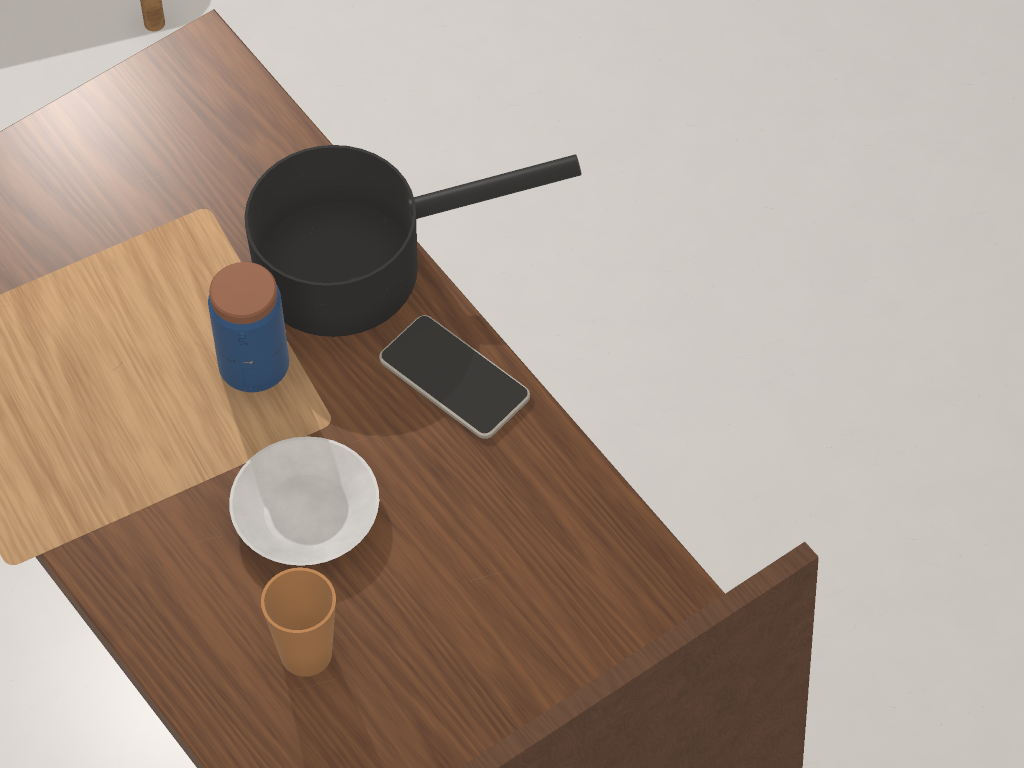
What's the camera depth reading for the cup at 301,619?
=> It's roughly 12.4 ft from the lens.
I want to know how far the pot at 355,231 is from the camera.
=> Close to 13.2 ft.
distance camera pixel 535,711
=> It's 12.3 ft away.
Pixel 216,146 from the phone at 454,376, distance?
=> That's roughly 1.3 ft.
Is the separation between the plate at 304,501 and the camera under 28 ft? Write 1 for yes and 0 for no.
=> 1
